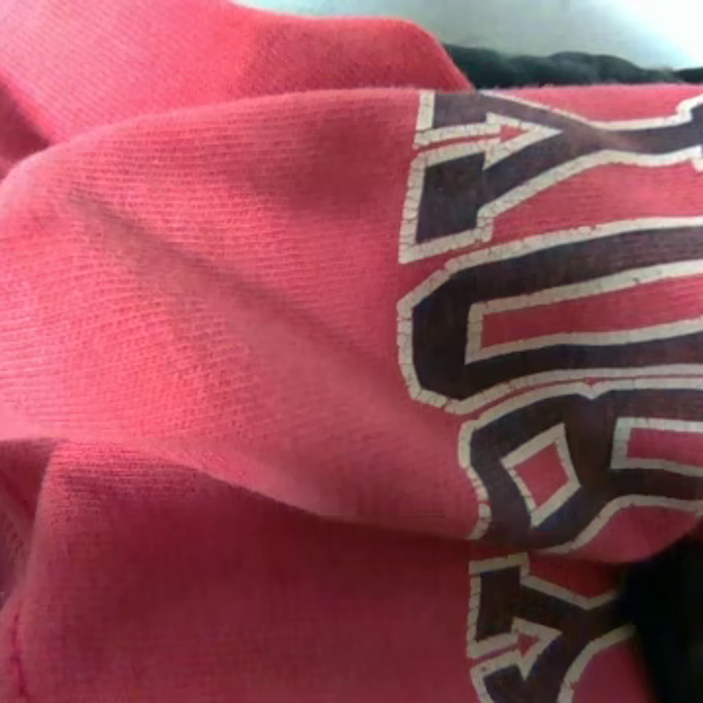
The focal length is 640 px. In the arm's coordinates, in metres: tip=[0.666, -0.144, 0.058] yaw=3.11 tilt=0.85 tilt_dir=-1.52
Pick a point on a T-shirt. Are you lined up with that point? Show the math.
T-shirt: at (340, 338)
Spot straight below the gripper: (312, 581)
Gap right in the image: about 0.006 m
Gap up in the image: about 0.024 m
Image right, in the arm's axes = (cos(yaw), sin(yaw)) = (cos(3.11), sin(3.11)) = (-1.000, 0.032)
Image up, in the arm's axes = (-sin(yaw), cos(yaw)) = (-0.032, -1.000)
Move = gap right * image right + gap up * image up = 0.006 * (-1.000, 0.032) + 0.024 * (-0.032, -1.000) = (-0.007, -0.024) m
Goal = tip + move = (0.666, -0.144) + (-0.007, -0.024) = (0.659, -0.168) m
Distance to move = sqrt((-0.007)^2 + (-0.024)^2) = 0.025 m
Lined up (within 0.02 m)? 0.025 >= 0.02, so no
